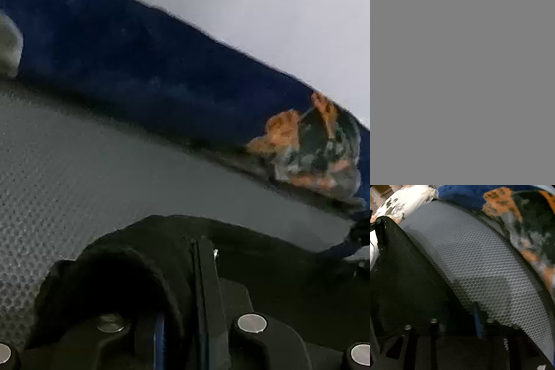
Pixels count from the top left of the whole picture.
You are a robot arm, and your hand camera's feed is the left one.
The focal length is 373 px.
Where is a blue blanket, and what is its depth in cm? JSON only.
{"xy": [129, 47], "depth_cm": 30.8}
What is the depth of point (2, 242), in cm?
21.3
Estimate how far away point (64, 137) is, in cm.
30.7
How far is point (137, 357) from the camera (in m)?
0.070
